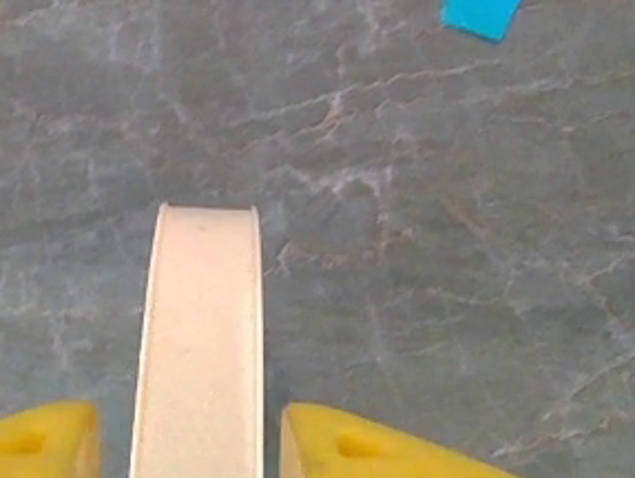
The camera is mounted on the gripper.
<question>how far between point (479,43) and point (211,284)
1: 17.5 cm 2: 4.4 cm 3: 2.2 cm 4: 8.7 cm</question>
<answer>1: 17.5 cm</answer>
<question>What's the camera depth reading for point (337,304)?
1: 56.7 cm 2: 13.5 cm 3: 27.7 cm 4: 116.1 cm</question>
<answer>3: 27.7 cm</answer>
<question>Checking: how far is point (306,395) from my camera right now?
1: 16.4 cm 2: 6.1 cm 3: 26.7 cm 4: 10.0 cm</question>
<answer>3: 26.7 cm</answer>
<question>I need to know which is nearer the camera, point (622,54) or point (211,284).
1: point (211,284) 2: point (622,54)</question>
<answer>1: point (211,284)</answer>
